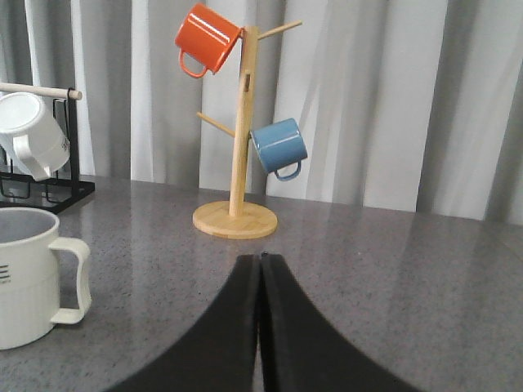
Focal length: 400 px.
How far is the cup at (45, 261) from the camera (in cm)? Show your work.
Physical span ≈ 10.7 cm
Endpoints: (45, 211), (45, 333)
Apparent span = 333 - 211 = 122 px
Distance = focal length × physical span / apparent span = 400 × 10.7 / 122 = 35.1 cm
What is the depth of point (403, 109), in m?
0.69
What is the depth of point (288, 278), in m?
0.10
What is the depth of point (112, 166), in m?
0.82
